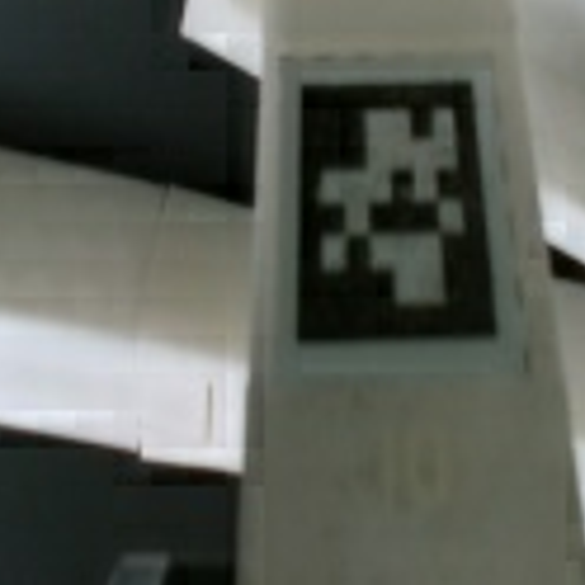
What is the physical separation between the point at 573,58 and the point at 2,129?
0.421ft

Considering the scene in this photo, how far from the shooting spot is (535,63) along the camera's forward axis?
155 mm

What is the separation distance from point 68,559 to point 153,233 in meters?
0.098

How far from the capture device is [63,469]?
8.84 inches

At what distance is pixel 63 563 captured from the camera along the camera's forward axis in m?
0.243

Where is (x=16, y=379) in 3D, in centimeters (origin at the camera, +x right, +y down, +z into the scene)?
(-5.8, 1.0, 16.3)

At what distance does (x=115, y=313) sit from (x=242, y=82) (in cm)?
3.9

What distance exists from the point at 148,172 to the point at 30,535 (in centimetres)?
9.5

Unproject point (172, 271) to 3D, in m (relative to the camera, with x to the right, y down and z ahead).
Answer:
(-0.026, -0.003, 0.165)

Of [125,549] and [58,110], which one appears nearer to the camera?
[58,110]

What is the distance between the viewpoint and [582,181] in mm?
143

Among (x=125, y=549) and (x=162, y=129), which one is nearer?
(x=162, y=129)

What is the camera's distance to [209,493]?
224 mm

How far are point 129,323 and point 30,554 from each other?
0.341ft

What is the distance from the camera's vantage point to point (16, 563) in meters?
0.244

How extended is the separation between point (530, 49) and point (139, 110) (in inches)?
3.43

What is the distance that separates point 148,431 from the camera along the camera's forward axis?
16.7cm

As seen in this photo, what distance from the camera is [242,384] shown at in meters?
0.161

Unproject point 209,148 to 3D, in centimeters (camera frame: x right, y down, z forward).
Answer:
(-1.9, -1.9, 17.4)

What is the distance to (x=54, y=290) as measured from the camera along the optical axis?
16.0cm
